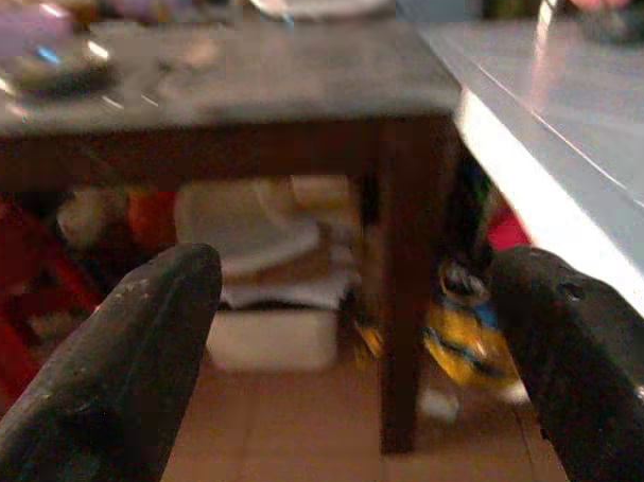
Where in the image do you see the white bin, and how far from the camera (in millimeters)? (273,341), 968 mm
Distance of the point at (501,84) from the lens? (in millimeters) Around 375 mm.
Has the point at (511,347) got more than 40 mm of space between it and the camera? Answer yes or no. Yes.
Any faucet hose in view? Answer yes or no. No.
